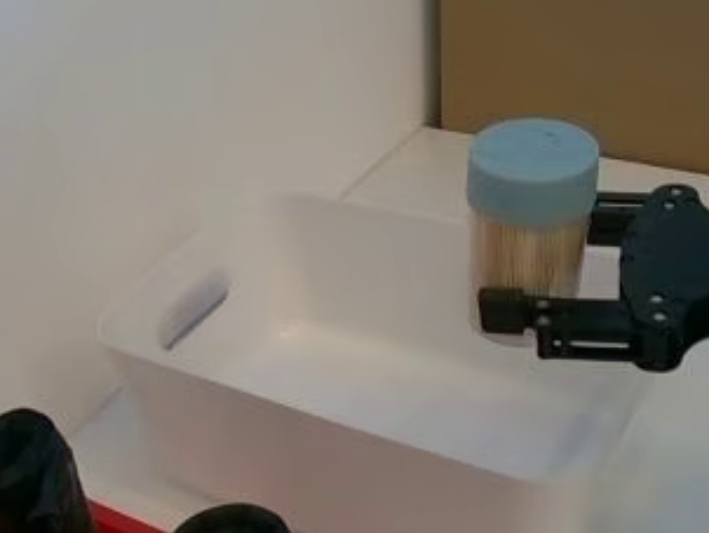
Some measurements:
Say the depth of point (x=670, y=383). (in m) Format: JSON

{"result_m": 0.633}

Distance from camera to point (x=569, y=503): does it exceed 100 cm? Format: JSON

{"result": false}

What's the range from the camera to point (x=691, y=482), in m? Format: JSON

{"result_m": 0.555}

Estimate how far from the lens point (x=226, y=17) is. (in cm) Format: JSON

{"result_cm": 68.8}

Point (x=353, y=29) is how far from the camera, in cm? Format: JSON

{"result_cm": 84.2}

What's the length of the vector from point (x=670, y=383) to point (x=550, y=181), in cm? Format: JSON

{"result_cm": 33.3}

